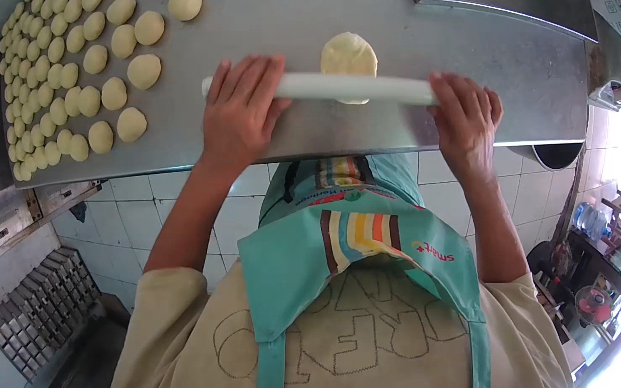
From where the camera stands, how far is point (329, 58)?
1.083 ft

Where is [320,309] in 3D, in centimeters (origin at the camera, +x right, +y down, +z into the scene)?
(0.9, 10.3, 21.3)

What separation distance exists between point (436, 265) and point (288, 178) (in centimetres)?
31.9

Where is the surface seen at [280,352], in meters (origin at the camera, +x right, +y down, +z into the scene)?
(-0.022, 0.120, 0.168)

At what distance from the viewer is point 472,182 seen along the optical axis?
0.291 meters

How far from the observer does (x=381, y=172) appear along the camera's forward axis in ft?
1.651

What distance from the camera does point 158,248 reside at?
0.980ft

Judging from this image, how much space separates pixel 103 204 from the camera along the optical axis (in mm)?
1552

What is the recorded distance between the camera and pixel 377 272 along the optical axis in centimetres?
24.4

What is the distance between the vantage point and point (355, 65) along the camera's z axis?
330 millimetres

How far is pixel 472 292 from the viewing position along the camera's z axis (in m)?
0.205

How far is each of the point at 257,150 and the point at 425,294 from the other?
24.4cm

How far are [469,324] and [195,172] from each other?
0.337 metres

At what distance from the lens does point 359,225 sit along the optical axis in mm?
294

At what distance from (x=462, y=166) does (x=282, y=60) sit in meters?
0.263

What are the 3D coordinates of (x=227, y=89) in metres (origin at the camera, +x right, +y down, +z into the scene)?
(-0.097, -0.120, 0.274)
